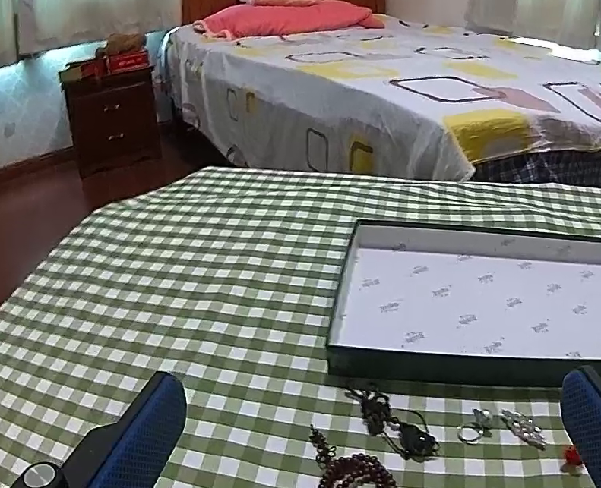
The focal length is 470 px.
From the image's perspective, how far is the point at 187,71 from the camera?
1.98m

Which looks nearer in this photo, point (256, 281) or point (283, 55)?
point (256, 281)

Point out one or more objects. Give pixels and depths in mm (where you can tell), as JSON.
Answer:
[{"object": "black cord pendant", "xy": [394, 425]}, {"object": "table", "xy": [215, 285], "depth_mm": 498}, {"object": "small ring", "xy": [470, 431]}]

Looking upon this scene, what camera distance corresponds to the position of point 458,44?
176.3 cm

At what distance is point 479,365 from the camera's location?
339 mm

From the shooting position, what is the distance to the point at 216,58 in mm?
1676

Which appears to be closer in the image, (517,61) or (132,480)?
(132,480)

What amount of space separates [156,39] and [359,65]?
1578 millimetres

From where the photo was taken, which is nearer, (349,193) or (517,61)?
(349,193)

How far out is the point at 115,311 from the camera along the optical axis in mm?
467

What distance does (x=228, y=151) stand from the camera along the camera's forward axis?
5.596ft

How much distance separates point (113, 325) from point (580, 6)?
6.947 ft

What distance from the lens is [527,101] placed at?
938 millimetres

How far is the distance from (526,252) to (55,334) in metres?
0.54

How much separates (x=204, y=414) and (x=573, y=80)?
1.43m

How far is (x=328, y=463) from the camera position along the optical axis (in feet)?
1.00

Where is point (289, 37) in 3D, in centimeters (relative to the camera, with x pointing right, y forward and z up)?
(-7.2, 197.2, 93.2)

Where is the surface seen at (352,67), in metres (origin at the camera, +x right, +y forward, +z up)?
(0.133, 1.209, 0.485)
